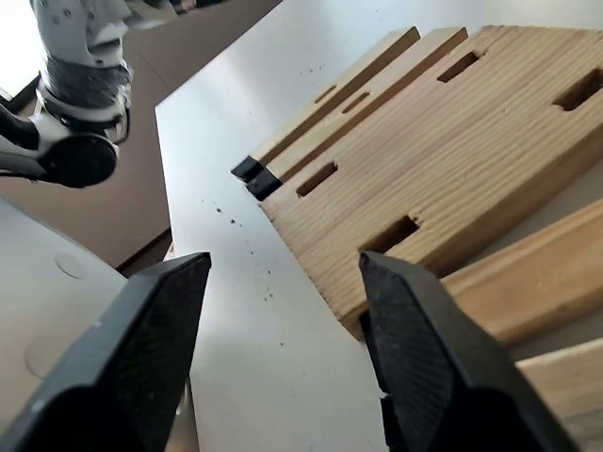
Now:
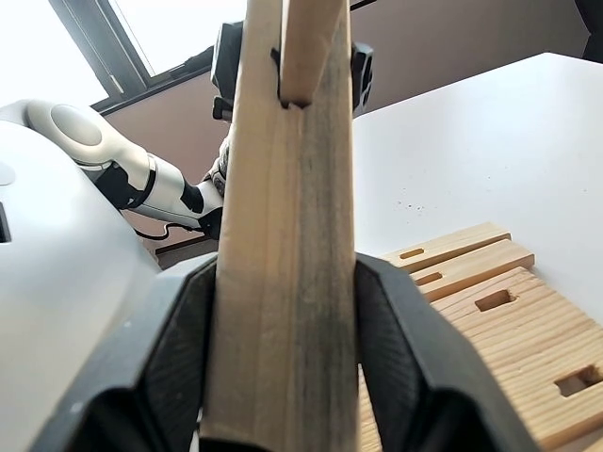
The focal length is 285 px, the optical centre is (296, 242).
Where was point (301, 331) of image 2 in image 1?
moved
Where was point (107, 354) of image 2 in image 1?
on the gripper
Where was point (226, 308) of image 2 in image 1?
moved
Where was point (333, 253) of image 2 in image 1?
moved
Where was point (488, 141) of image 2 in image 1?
out of view
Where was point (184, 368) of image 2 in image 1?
on the gripper
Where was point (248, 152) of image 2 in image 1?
moved
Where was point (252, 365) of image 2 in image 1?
moved
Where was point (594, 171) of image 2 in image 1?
out of view
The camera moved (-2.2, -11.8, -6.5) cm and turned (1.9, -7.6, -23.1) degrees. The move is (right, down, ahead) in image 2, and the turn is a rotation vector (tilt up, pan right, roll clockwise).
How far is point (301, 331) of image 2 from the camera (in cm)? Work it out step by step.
Match in image 1: it moved, so can't triangulate
Depth ≈ 7.8 cm
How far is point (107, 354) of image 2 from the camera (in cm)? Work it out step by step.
Match in image 1: it moves with the camera, so can't triangulate
Depth ≈ 5.4 cm
